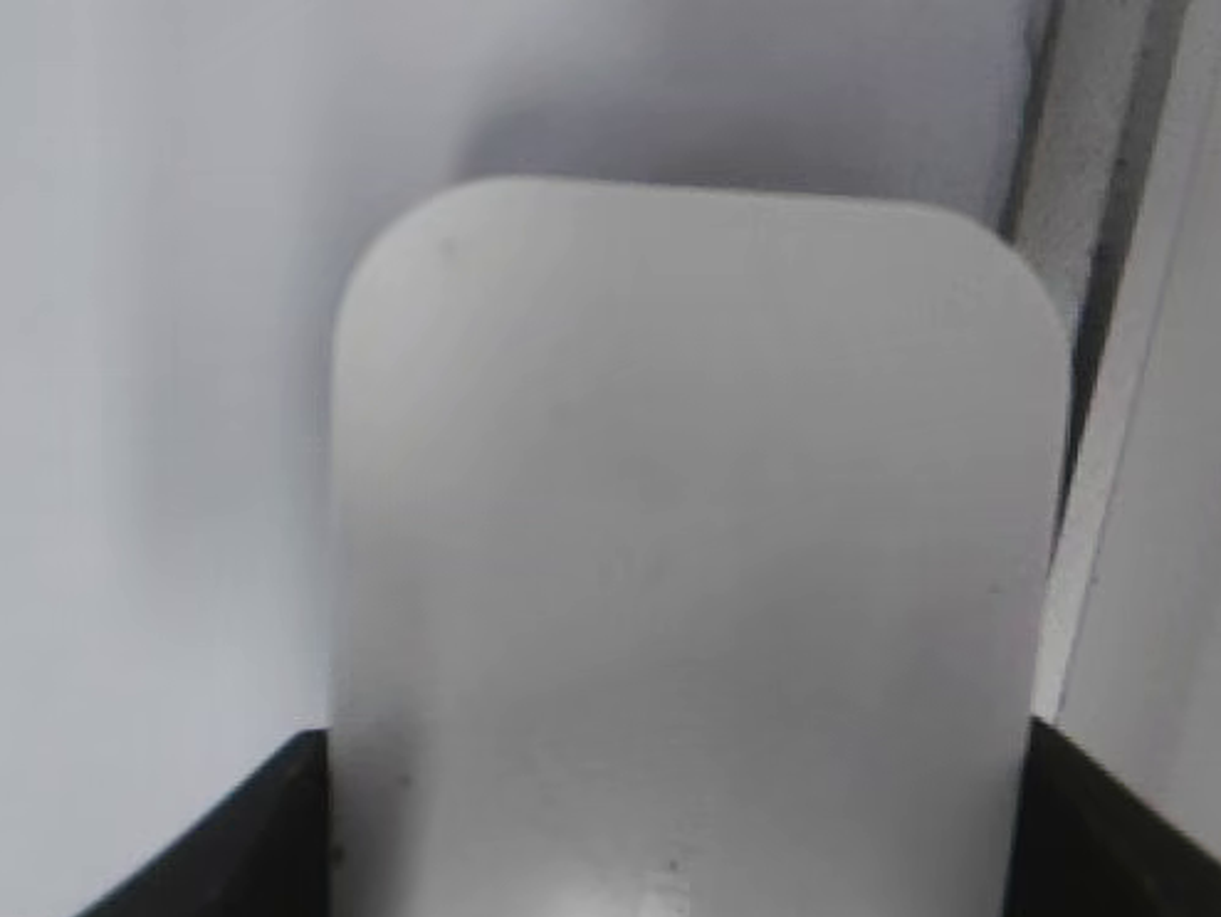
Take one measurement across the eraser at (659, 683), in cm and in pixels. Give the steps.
Physical span ≈ 5.8 cm
Edges: (335, 681), (1029, 686)
Span in the image = √((1029 − 335)² + (686 − 681)²) = 694 px
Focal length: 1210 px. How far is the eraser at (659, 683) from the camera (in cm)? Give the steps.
Depth = focal length × physical span / span in the image = 1210 × 5.8 / 694 = 10.1 cm
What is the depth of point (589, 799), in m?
0.101
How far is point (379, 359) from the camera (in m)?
0.097
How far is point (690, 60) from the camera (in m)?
0.129
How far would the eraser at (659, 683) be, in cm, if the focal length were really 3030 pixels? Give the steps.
Depth = focal length × physical span / span in the image = 3030 × 5.8 / 694 = 25.3 cm
